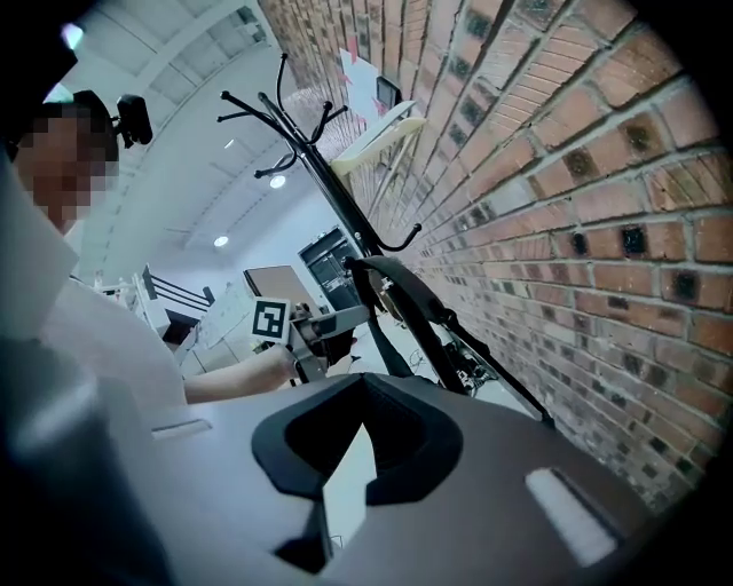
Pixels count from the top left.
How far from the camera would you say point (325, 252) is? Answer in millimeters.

5799 mm.

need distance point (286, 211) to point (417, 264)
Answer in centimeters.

579 cm.

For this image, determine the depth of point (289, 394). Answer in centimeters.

8 cm.

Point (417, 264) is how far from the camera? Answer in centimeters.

142 cm.

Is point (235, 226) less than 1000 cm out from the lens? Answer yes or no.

Yes.

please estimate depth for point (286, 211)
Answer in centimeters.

545 cm.

